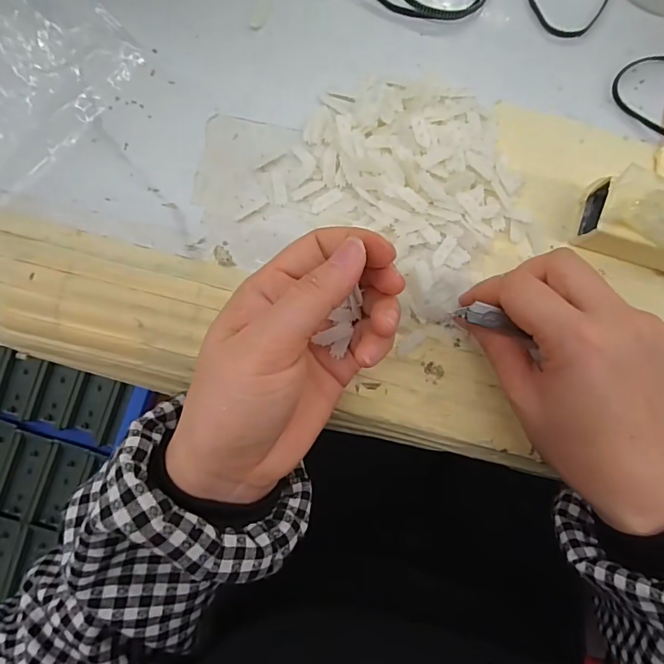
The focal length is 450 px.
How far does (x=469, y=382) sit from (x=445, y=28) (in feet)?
0.680

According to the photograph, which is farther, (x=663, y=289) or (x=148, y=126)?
(x=148, y=126)

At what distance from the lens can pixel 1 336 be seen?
27.3cm

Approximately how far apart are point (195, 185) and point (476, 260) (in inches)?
6.49

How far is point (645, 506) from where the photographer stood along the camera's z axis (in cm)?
18.3

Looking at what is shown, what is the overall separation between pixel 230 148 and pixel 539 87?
0.184m

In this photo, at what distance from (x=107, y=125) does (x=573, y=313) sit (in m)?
0.271

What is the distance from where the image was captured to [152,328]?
0.258 metres

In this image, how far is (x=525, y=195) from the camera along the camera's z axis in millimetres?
248

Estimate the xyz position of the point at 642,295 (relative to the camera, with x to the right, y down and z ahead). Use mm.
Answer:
(179, -21, 243)

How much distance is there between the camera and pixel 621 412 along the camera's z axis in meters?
0.176

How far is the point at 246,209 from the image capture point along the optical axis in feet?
0.862

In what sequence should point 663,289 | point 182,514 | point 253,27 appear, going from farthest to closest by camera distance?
point 253,27, point 663,289, point 182,514

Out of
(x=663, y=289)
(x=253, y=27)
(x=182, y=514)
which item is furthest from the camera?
(x=253, y=27)

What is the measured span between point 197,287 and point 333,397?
100mm

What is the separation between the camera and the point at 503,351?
22.2cm

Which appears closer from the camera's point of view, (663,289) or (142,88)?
(663,289)

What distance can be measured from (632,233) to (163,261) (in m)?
0.249

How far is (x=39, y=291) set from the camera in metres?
0.263

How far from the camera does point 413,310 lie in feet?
0.816

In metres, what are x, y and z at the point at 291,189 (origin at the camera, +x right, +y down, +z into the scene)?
(-0.022, -0.082, 0.261)

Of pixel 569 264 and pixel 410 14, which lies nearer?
pixel 569 264

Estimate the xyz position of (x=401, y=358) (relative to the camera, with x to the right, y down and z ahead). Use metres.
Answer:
(0.040, 0.014, 0.253)
